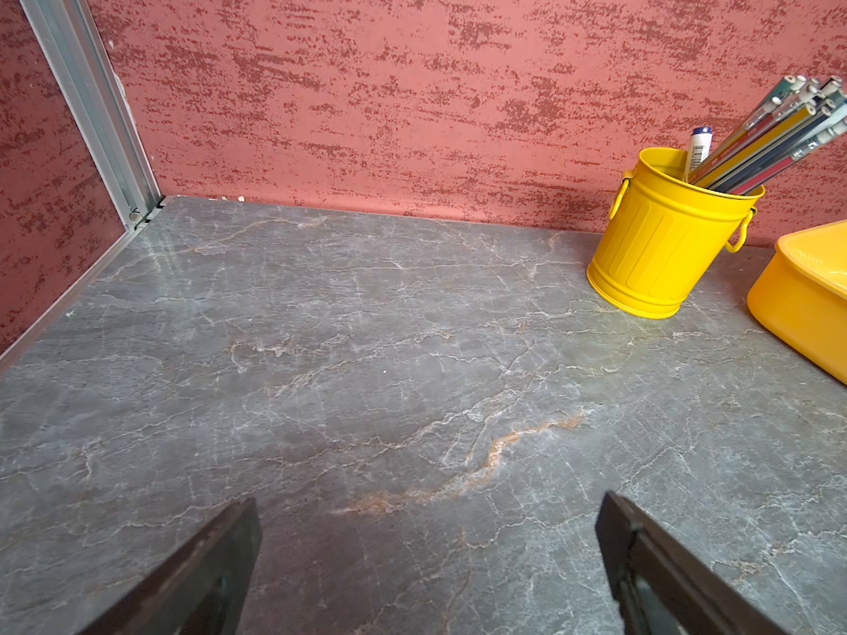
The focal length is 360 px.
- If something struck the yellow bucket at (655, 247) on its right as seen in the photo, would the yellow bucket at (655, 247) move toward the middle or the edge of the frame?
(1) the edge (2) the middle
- 2
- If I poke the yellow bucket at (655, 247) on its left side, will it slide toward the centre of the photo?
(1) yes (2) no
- 2
